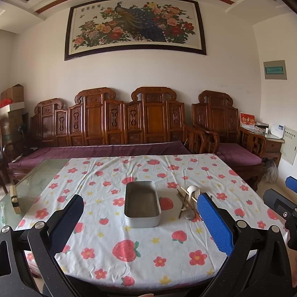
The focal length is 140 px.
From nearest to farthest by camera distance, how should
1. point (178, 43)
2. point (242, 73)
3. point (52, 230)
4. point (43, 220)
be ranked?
1. point (52, 230)
2. point (43, 220)
3. point (178, 43)
4. point (242, 73)

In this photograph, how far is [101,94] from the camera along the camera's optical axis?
1.50m

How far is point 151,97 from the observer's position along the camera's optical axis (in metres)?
1.55

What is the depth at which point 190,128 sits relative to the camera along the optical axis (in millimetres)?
1377

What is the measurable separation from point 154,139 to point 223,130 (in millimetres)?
922

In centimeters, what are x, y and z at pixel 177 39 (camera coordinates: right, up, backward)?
(37.6, 135.3, -133.2)

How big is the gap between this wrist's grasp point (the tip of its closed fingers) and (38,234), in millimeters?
96

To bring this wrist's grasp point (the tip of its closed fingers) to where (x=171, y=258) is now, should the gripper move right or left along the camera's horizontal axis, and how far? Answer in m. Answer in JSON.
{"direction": "right", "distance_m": 0.077}

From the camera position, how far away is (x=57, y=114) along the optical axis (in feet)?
4.96

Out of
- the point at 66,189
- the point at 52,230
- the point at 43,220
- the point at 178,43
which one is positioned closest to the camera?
the point at 52,230

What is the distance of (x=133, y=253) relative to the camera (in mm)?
321

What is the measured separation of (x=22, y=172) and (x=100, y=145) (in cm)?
98.6

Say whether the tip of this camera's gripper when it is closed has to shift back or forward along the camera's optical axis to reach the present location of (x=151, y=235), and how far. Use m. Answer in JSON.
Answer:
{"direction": "forward", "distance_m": 0.256}

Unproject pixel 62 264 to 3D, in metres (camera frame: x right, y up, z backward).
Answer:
(-0.241, -0.329, -0.240)

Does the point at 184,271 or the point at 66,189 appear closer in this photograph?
the point at 184,271

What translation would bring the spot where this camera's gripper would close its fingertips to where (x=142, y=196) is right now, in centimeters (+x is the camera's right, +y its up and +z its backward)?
(-1.7, -16.3, -45.1)

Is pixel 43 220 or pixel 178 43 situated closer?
pixel 43 220

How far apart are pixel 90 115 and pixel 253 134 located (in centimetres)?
194.5

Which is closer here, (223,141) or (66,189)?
(66,189)

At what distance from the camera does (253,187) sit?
47.92 inches

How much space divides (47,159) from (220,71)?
2161 mm

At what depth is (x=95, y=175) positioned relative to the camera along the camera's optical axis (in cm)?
72.6

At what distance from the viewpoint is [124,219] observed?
17.73 inches

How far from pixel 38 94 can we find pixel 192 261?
7.595ft

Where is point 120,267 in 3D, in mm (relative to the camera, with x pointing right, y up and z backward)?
(-71, -318, -270)

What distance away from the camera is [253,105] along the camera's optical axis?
1615 mm

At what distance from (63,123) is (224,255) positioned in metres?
1.92
